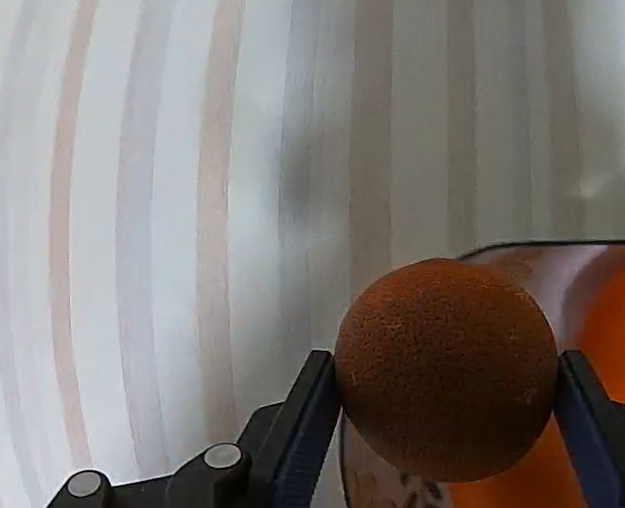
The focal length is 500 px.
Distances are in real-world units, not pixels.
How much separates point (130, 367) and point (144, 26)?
152 millimetres

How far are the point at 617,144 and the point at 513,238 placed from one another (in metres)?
0.065

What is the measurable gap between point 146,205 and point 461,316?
0.501 ft

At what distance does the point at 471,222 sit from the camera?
0.620ft

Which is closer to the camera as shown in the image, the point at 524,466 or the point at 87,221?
the point at 524,466

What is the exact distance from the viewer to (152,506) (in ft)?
0.253

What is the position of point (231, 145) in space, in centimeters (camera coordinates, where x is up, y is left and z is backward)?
(4.4, 3.5, -20.0)

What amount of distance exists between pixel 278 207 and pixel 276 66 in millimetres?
59

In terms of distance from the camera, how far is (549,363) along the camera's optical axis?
0.313 feet

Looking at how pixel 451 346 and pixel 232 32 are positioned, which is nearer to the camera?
pixel 451 346

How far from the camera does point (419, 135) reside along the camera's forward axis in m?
0.191

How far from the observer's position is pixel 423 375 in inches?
3.77

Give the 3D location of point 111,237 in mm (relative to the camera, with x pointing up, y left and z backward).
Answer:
(6, 91, -207)

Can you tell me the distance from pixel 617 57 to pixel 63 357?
0.293 metres

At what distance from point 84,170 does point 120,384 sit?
0.095 metres

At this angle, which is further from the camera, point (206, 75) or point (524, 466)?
point (206, 75)

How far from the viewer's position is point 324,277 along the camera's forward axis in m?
0.196

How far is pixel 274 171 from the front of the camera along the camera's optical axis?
19.8 cm

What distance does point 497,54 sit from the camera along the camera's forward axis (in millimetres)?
186

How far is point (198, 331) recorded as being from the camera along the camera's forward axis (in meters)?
0.203

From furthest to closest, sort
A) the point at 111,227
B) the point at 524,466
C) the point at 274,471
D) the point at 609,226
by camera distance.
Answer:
the point at 111,227 > the point at 609,226 > the point at 524,466 > the point at 274,471

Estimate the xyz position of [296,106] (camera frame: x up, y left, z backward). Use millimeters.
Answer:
(60, 8, -196)

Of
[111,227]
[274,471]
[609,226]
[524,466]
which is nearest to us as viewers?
[274,471]
